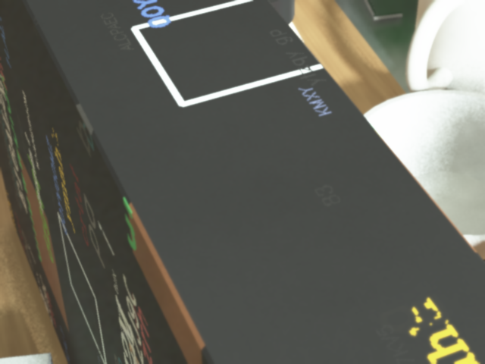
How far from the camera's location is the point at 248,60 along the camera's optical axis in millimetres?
246

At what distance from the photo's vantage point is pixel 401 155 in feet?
1.706

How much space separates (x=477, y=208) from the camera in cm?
50.3

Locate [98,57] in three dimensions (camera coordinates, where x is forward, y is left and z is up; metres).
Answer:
(0.248, 0.034, 0.029)

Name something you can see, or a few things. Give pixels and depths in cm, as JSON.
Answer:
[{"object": "mug", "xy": [449, 47], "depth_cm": 53.9}]

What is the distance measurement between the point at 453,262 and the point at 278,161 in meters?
0.043

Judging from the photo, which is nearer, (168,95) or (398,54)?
(168,95)

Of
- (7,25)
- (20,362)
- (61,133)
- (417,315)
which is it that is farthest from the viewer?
(20,362)

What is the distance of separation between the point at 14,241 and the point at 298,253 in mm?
318

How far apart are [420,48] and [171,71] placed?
284mm

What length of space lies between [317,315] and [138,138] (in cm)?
6.1

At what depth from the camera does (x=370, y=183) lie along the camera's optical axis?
0.215 meters

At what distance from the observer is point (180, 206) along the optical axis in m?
0.211

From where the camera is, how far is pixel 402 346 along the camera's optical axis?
0.604ft

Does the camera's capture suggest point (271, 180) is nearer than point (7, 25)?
Yes

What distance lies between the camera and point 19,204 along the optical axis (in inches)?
17.45

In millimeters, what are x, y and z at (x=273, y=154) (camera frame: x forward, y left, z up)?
(222, -6, 6)

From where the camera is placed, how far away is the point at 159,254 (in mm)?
201
